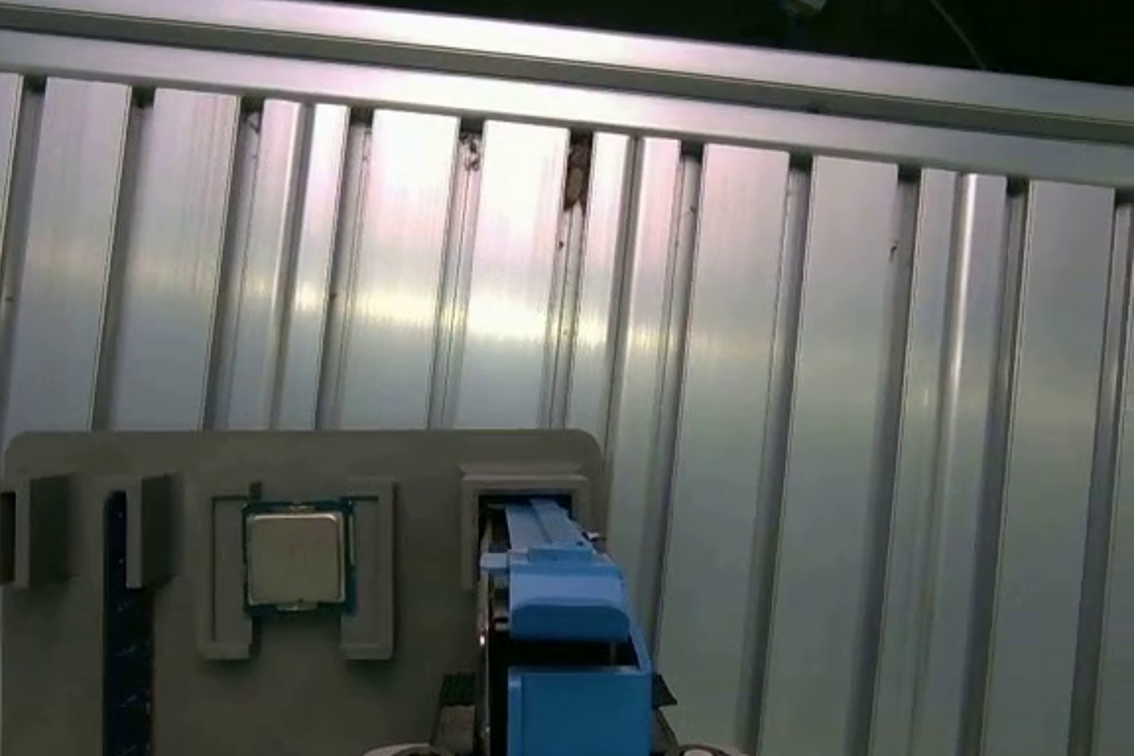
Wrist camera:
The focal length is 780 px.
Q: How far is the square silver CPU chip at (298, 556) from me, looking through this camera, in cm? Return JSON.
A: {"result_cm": 25.7}
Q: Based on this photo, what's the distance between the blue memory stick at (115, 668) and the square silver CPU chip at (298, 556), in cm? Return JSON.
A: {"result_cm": 6.7}
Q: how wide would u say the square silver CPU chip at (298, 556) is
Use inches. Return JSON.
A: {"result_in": 1.3}
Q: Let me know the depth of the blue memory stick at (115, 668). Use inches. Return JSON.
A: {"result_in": 9.8}
